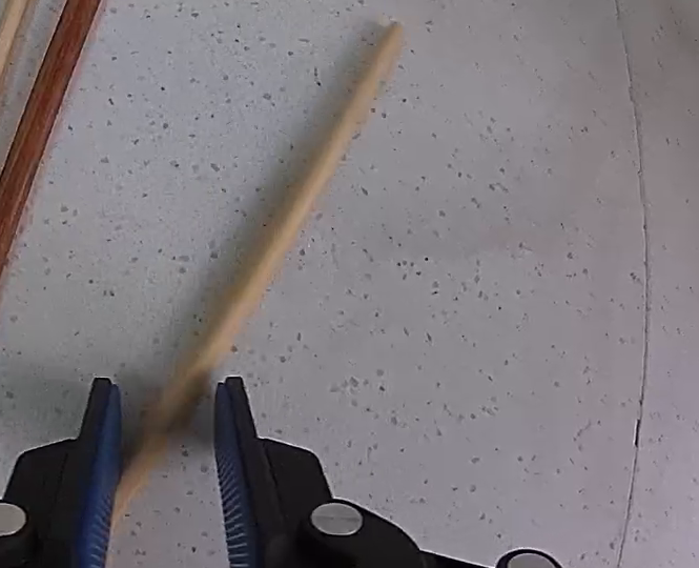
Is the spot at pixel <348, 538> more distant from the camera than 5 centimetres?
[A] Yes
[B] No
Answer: A
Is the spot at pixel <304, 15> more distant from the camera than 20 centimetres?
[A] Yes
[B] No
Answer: B
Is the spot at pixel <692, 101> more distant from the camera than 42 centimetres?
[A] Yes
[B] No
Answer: B
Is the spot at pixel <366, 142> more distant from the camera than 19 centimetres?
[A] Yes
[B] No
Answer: B
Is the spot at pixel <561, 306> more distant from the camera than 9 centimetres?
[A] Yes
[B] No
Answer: A
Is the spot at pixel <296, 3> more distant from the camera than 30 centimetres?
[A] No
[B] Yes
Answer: A
